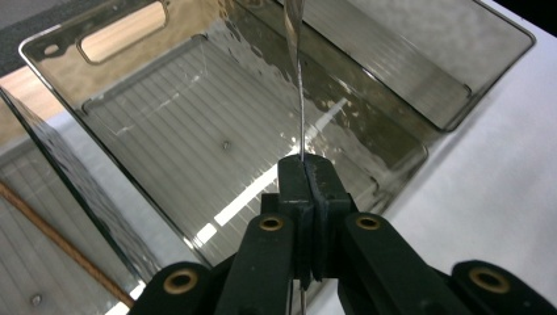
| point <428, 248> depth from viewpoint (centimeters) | 24 |
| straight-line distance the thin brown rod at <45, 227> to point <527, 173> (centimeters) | 43 |
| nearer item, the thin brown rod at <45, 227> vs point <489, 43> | thin brown rod at <45, 227> |
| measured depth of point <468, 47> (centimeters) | 29 |
